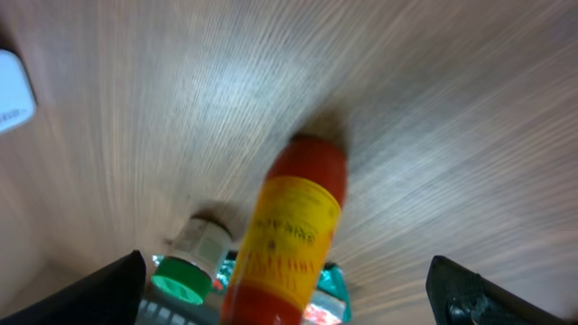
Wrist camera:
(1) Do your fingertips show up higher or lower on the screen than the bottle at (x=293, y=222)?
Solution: lower
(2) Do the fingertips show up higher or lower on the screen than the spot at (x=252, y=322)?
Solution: higher
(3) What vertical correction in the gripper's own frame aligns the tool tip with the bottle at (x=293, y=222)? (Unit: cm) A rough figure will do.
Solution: down 4 cm
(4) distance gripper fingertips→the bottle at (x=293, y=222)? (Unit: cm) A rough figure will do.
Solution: 9 cm
